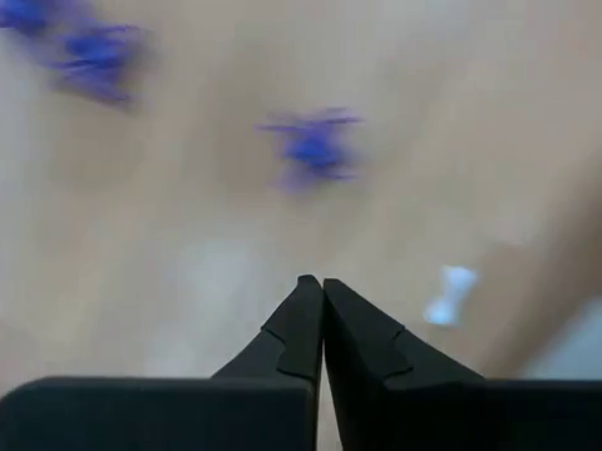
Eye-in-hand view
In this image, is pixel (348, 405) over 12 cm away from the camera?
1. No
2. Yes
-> 1
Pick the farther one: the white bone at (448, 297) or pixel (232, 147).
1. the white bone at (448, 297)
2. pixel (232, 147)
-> 1
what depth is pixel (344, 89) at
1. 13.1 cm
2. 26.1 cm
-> 1
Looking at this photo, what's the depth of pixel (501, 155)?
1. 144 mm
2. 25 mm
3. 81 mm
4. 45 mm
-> 1
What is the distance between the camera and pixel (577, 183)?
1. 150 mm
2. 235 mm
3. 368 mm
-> 1
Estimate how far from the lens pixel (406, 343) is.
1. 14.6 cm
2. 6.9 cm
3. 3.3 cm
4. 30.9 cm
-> 2
